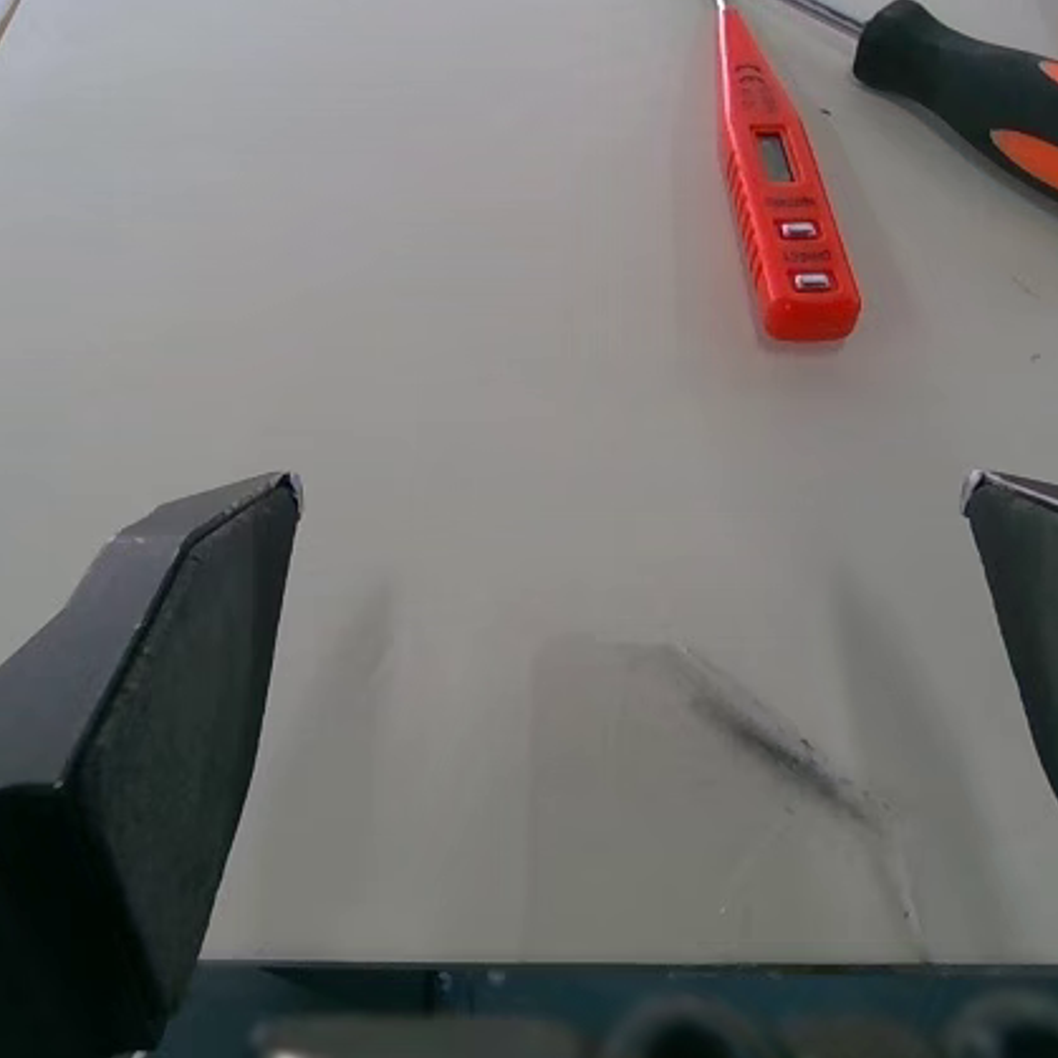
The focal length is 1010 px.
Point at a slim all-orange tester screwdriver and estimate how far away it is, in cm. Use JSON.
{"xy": [804, 289], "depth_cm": 17.8}
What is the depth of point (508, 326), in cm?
18.6
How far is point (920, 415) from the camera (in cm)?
17.1
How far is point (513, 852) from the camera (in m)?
0.134
